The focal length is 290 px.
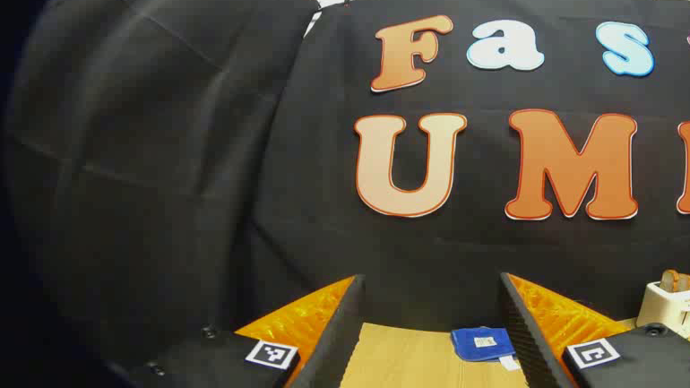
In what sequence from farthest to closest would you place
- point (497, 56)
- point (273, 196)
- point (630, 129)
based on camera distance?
point (273, 196) → point (497, 56) → point (630, 129)

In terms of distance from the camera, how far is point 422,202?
0.691 m

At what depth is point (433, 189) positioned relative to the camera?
2.235 feet

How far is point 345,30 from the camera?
0.950m

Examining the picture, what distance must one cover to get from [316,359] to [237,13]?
1.077 m

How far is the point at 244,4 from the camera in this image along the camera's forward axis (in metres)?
0.780

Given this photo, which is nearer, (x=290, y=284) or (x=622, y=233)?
(x=622, y=233)

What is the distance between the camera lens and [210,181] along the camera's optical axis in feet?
2.450

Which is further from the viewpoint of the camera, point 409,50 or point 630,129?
point 409,50

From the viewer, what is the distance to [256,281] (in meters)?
0.913

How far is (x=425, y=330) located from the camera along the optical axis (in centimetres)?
68.1

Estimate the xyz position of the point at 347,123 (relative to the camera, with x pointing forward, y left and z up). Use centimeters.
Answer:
(85.2, -0.1, 24.2)

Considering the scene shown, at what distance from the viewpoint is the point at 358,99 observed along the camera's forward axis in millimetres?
850

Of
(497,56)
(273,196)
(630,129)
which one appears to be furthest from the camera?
(273,196)

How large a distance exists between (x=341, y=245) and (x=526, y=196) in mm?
501

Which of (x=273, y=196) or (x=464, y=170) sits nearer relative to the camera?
(x=464, y=170)

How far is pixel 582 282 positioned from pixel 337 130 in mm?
834

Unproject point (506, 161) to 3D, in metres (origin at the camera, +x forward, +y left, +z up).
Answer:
(0.598, -0.381, 0.081)

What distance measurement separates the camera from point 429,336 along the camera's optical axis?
69.7cm

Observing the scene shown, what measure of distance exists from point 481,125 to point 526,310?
66.0 cm

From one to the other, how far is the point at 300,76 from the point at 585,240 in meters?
1.080

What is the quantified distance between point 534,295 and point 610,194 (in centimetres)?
62.4

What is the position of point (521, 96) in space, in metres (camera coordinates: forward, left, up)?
(0.596, -0.449, 0.285)
